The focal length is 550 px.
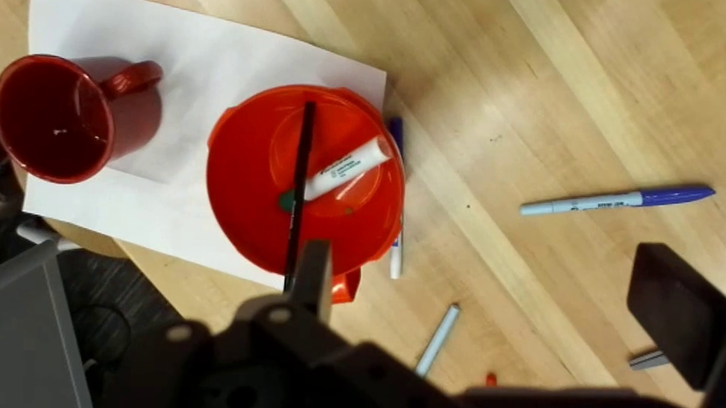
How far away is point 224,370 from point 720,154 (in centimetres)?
42.0

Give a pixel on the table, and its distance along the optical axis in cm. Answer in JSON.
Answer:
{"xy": [471, 81], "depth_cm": 41.5}

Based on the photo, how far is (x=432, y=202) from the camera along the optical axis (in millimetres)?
449

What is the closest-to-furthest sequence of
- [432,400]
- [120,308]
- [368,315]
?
[432,400] → [368,315] → [120,308]

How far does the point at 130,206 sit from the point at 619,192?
0.42m

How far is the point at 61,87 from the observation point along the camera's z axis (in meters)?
0.46

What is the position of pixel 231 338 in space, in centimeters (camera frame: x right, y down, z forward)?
(-2.7, 2.8, 11.4)

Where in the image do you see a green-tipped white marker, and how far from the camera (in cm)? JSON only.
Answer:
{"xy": [349, 169], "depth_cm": 39.2}

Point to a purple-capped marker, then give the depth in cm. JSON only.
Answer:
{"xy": [599, 201], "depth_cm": 41.6}

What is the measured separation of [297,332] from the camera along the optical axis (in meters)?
0.11

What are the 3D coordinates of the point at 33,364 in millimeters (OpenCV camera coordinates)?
(-773, 376, 1324)

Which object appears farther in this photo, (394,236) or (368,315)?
(368,315)

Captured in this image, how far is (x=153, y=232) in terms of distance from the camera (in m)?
0.50

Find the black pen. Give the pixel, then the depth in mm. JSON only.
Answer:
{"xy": [302, 156], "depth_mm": 417}

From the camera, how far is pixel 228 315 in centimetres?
52.0

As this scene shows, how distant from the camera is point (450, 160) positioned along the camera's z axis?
43.6 centimetres

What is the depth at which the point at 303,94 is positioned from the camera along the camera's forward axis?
387 mm

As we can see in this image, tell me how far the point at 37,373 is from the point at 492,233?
1300 mm

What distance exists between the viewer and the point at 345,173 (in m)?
0.40

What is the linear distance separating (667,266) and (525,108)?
0.29 metres

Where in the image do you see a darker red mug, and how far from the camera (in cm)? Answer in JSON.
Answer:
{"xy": [53, 119], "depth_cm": 45.6}

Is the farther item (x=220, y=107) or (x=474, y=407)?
(x=220, y=107)
